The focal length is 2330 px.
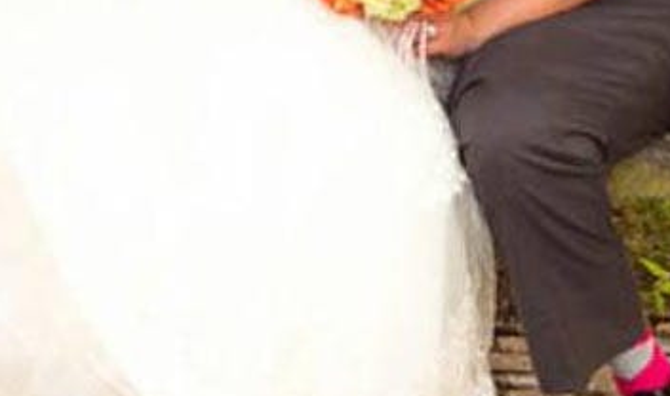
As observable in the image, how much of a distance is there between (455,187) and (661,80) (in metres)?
0.54

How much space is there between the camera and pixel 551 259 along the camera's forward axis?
13.1 feet

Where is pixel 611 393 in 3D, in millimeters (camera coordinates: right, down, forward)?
(574, 405, 4842)

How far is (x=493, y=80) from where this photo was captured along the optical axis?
13.6ft

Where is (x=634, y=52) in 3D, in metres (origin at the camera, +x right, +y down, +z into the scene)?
(0.55, -0.27, 4.28)

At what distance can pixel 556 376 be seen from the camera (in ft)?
13.2

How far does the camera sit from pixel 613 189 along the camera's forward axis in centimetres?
431

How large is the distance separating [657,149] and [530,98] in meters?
0.36

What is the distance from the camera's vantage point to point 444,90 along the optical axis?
4.36 meters

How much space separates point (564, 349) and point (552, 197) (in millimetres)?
268

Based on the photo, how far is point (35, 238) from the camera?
3.94m

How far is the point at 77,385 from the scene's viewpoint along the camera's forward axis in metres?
3.97

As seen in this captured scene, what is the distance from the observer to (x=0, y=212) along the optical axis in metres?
3.96

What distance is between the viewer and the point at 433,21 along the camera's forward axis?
424cm

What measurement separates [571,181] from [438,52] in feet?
1.44

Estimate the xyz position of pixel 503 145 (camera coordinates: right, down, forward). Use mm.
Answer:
(288, -89, 3980)
